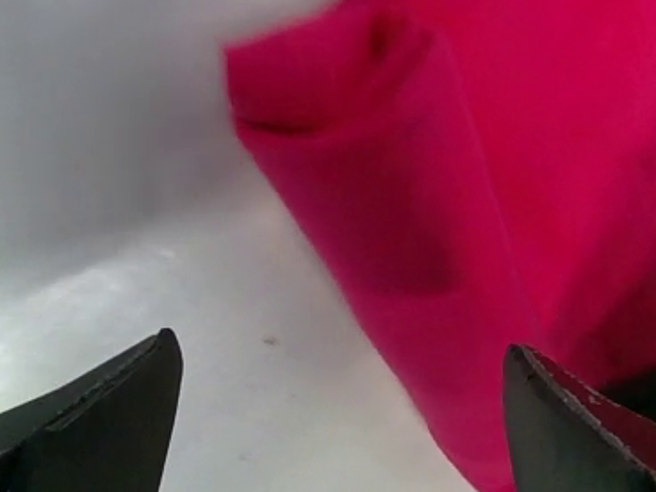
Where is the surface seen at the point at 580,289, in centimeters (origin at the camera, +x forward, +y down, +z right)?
(25.7, 1.6, 9.5)

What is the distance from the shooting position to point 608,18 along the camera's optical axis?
218mm

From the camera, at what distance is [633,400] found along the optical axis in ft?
0.767

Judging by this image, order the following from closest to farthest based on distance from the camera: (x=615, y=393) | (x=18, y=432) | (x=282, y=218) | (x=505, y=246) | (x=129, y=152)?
(x=18, y=432) → (x=129, y=152) → (x=282, y=218) → (x=505, y=246) → (x=615, y=393)

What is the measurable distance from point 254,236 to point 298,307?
0.028 meters

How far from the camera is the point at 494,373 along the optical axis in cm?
22.4

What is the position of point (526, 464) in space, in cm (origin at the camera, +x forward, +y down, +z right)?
(12.5, 4.0, 3.7)

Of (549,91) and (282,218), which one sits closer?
(282,218)

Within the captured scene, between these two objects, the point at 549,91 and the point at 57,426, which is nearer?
the point at 57,426

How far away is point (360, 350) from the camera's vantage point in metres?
0.225

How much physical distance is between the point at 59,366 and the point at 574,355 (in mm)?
188

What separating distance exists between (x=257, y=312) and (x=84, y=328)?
4.7cm

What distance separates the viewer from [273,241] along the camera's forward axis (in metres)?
0.195

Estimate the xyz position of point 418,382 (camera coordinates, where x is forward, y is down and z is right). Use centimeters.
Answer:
(22.2, 4.4, 2.9)

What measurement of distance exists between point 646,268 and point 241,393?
0.553 feet

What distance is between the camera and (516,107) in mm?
214

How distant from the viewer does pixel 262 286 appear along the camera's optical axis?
199 mm

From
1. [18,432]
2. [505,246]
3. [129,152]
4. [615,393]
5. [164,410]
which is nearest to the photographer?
[18,432]

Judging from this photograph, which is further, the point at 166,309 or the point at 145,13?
the point at 166,309

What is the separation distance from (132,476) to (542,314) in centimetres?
17.1

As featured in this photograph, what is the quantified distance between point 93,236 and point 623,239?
18.9 centimetres

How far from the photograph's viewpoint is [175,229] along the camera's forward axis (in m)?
0.180

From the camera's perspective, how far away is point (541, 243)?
23.9 cm
